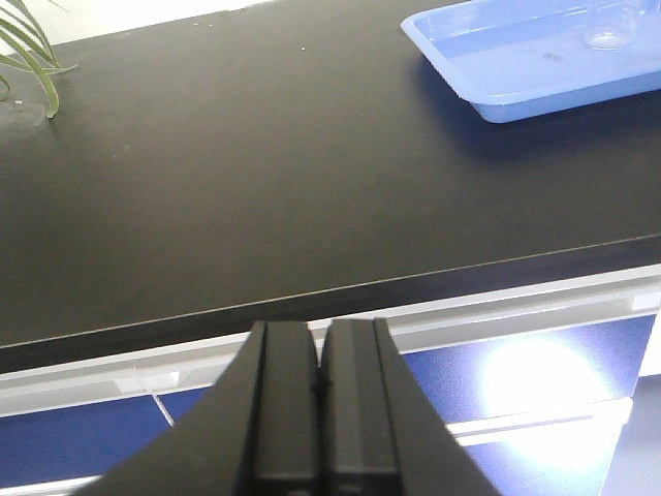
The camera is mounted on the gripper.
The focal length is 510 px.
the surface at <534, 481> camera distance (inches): 20
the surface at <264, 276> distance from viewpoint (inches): 13
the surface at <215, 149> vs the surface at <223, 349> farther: surface at <215, 149>
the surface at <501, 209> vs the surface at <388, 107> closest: surface at <501, 209>
